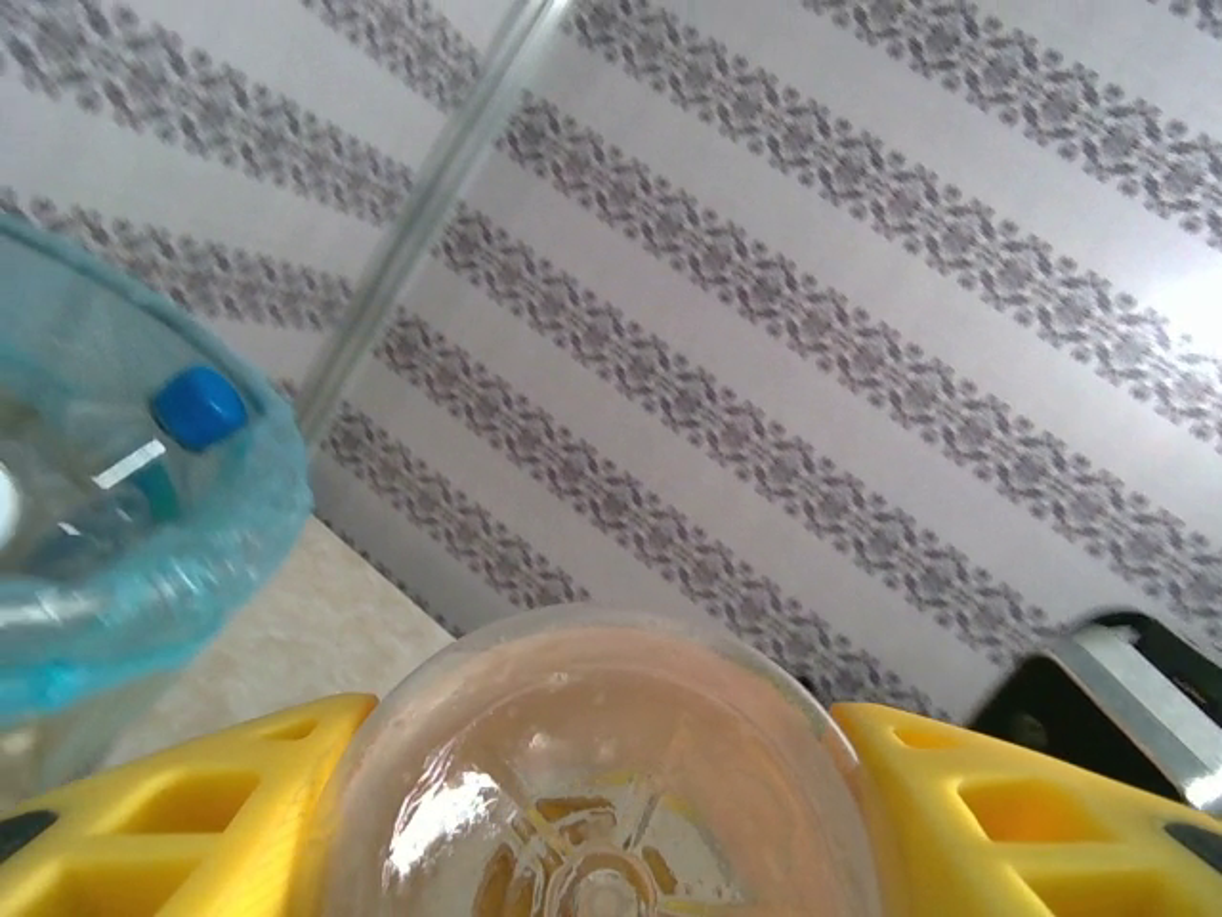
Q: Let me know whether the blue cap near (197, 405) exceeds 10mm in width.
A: Yes.
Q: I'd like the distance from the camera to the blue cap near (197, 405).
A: 0.294m.
